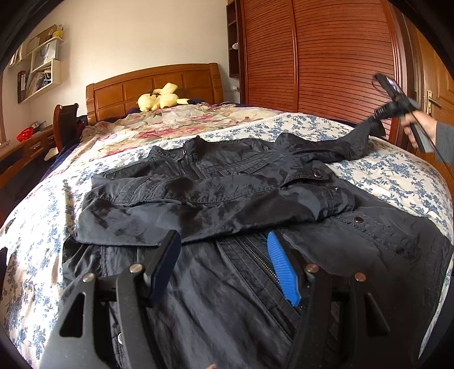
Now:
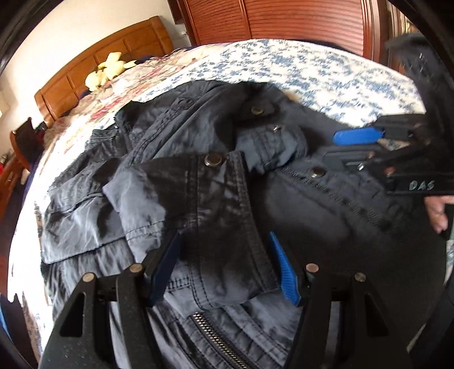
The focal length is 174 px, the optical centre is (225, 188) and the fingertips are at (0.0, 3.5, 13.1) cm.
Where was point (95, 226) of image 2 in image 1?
[174, 226]
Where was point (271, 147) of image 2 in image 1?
[334, 199]
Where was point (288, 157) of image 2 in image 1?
[342, 208]
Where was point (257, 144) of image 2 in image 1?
[325, 195]
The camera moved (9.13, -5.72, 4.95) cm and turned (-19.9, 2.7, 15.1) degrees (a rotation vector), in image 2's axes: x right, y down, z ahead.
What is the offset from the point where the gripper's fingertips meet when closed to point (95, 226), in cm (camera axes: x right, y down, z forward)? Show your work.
Match in image 1: (174, 226)
Lens distortion: too large to triangulate
Depth by eye ≈ 16.9 cm
Right of the camera ≈ -16.2 cm
Down from the camera ≈ 4.7 cm
Offset = (right, down, depth) - fingertips = (-16.2, 4.7, 16.9) - (0.0, 3.5, 13.1) = (-16.2, 1.2, 3.8) cm
Between the fingers? no
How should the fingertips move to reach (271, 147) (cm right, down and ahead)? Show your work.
Match in image 1: (334, 199)
Lens distortion: too large to triangulate
Depth by eye ≈ 15.7 cm
Right of the camera ≈ 4.4 cm
Down from the camera ≈ -3.9 cm
Offset = (right, down, depth) - fingertips = (4.4, -3.9, 15.7) - (0.0, 3.5, 13.1) = (4.4, -7.4, 2.6) cm
Between the fingers? no
